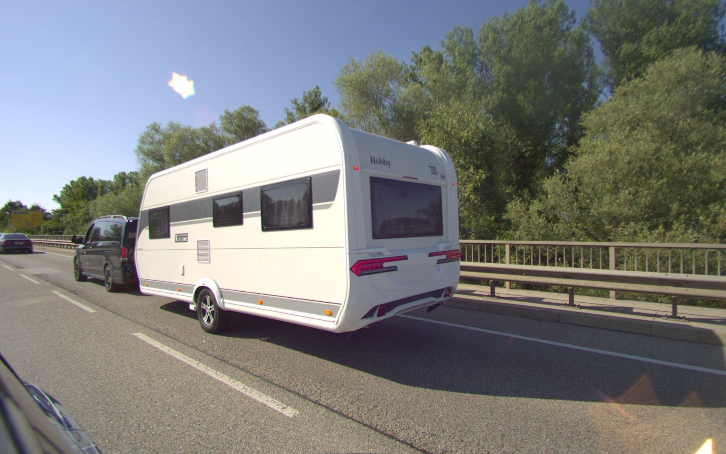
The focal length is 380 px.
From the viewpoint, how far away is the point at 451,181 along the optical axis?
166 inches

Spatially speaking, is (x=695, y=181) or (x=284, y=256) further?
(x=695, y=181)

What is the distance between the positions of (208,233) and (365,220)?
9.76ft

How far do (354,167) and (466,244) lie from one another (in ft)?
5.77

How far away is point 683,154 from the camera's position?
9189 millimetres

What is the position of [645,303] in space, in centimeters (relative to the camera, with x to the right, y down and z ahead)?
(462, 121, 606)

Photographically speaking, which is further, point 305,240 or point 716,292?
point 716,292

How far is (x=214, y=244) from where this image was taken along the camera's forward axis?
5309 millimetres

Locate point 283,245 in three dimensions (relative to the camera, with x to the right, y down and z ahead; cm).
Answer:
(-83, 21, 423)

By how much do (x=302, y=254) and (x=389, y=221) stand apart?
1.20 metres

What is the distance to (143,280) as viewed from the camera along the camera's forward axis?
8617mm

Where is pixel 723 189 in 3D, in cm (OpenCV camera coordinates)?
(731, -70, 752)

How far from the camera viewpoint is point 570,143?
32.7ft

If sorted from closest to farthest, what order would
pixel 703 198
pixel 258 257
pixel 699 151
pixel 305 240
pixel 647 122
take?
pixel 305 240
pixel 258 257
pixel 699 151
pixel 703 198
pixel 647 122

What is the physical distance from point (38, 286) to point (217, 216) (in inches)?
325

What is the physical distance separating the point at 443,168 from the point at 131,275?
25.1 ft

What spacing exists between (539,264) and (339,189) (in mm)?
4160

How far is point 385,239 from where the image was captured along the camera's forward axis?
3.29 metres

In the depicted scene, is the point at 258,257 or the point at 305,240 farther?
the point at 258,257

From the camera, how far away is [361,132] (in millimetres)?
3430

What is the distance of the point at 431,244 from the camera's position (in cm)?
388

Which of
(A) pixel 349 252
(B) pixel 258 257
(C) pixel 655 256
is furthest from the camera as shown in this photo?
(C) pixel 655 256

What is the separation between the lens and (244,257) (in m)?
4.73
